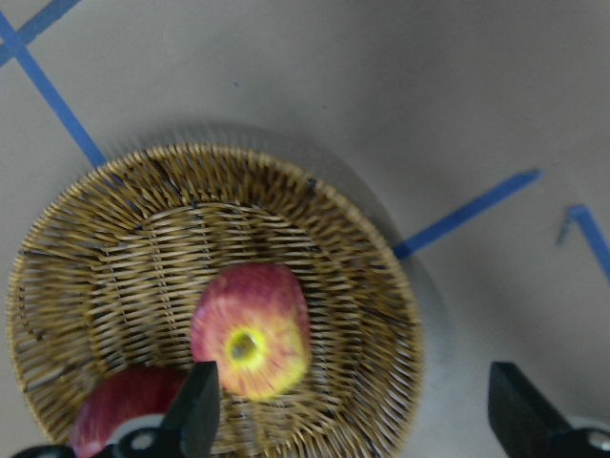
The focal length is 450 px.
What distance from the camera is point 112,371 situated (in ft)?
1.005

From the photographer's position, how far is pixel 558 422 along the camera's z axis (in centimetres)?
10.4

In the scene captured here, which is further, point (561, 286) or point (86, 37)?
point (561, 286)

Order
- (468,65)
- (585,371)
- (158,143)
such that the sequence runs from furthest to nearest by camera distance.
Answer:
(585,371)
(158,143)
(468,65)

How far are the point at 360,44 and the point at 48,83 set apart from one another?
0.195m

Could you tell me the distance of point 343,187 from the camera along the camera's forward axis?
28.5cm

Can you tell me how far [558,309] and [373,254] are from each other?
0.136 meters

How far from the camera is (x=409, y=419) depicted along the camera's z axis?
0.286 m

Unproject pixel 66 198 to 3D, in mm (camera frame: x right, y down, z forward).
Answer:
(-144, -17, 258)

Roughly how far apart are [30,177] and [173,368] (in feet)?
0.521

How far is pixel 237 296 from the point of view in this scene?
249 mm

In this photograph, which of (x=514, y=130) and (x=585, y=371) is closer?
(x=514, y=130)

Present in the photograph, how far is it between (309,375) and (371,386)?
0.044 metres

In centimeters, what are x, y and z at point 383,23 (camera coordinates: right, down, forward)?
(4.1, -12.0, 26.0)

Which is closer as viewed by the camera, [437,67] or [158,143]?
[437,67]

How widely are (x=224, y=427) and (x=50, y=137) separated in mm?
232

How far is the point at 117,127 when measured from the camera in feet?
0.928

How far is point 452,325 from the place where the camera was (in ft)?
0.997

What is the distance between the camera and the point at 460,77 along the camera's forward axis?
0.264 meters

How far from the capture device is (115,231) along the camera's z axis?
0.288m

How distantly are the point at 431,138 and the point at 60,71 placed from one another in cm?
23.3

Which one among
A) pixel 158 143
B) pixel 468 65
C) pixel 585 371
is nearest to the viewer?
pixel 468 65

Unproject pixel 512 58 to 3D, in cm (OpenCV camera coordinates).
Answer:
(11.7, -10.0, 26.0)
